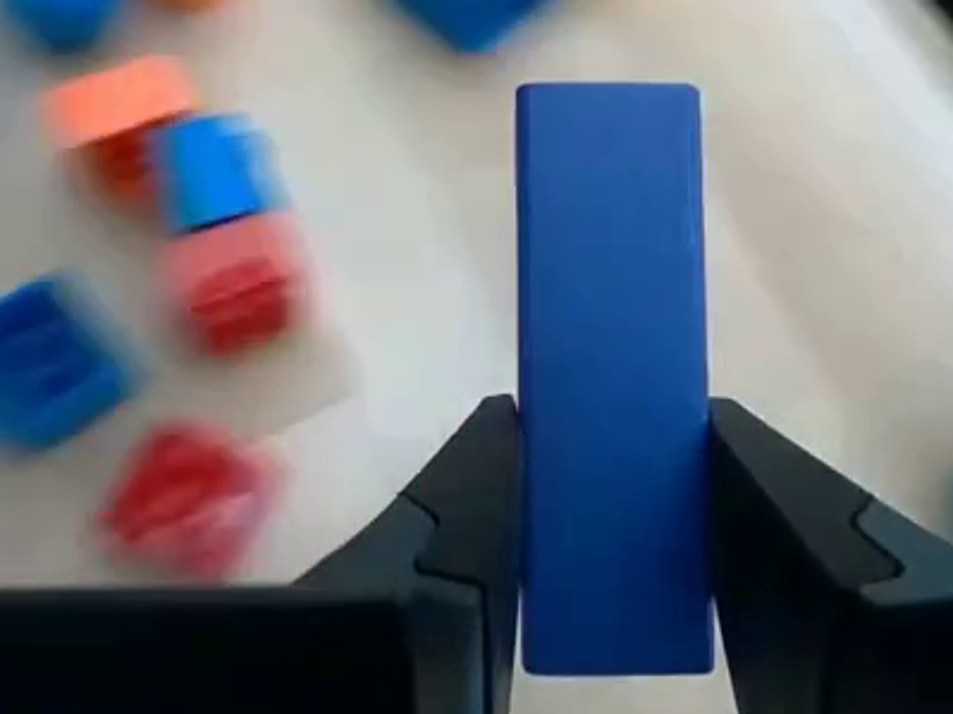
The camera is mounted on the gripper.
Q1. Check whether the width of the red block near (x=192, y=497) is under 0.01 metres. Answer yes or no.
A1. no

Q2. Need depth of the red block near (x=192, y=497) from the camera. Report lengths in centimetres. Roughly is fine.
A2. about 18 centimetres

